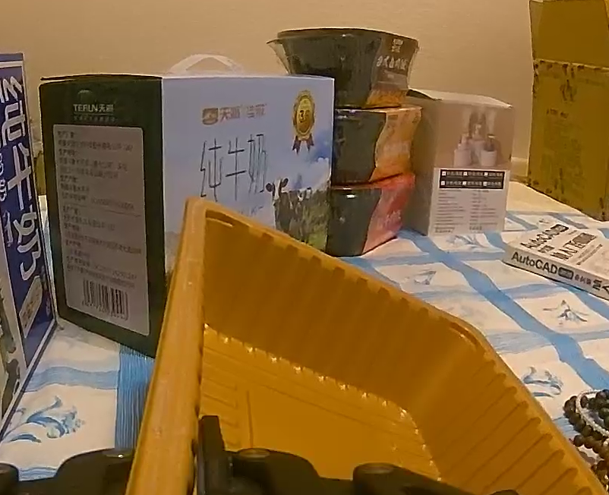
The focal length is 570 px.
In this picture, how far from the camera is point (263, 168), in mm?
It's roughly 468 mm from the lens.
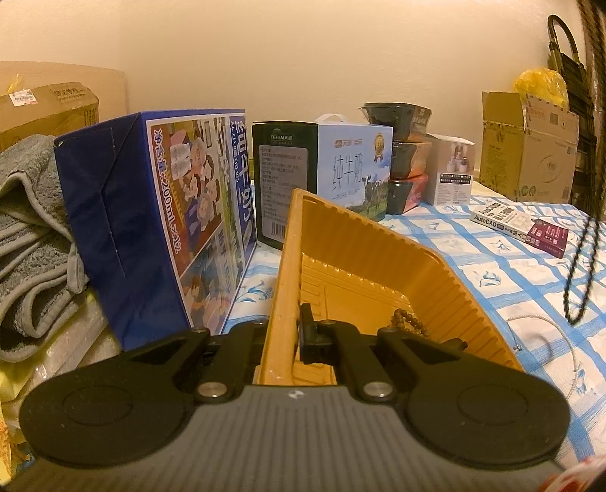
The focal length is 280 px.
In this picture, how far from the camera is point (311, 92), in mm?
It's roughly 1106 mm from the lens.
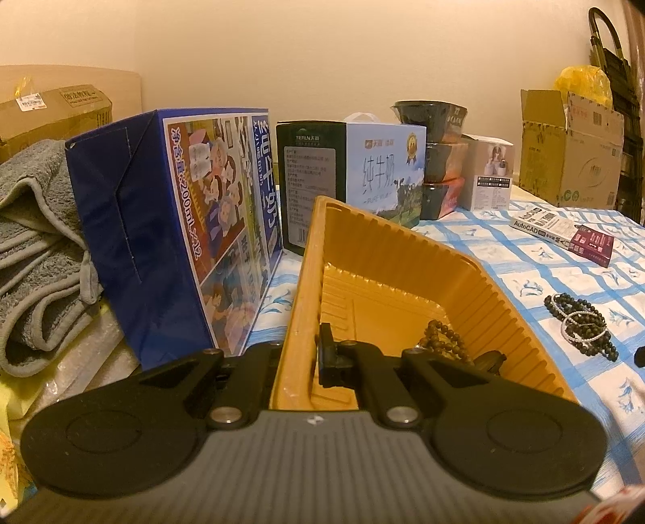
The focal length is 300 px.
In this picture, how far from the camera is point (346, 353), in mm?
It's roughly 103 mm from the lens.
